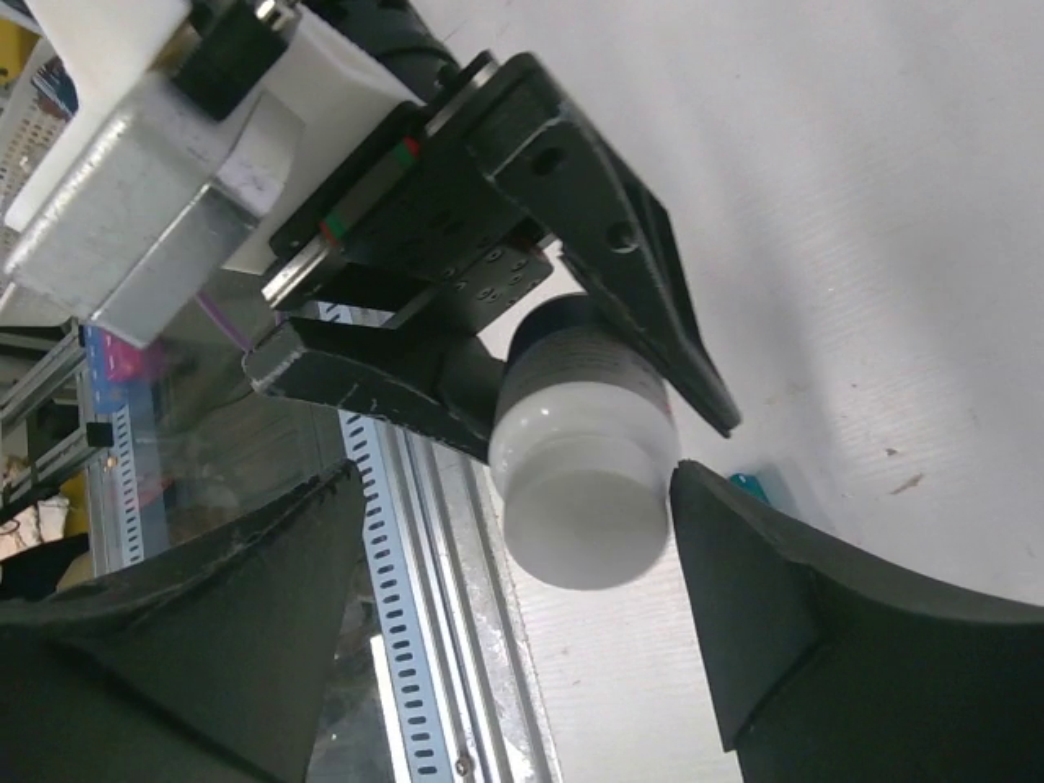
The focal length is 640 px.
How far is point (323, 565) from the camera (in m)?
0.12
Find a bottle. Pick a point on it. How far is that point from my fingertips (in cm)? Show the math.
Where the fingertips would meet: at (518, 471), depth: about 14.9 cm
Bottle: at (584, 439), depth: about 14.6 cm
Forward = object depth - fingertip depth = 14.6 - 14.9 = -0.3 cm
Right of the fingertips: about 1.5 cm
Down from the fingertips: about -0.8 cm
Distance = sqrt(forward^2 + right^2 + down^2) = sqrt((-0.3)^2 + 1.5^2 + (-0.8)^2) = 1.7 cm
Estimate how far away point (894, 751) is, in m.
0.07
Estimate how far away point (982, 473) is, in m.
0.28
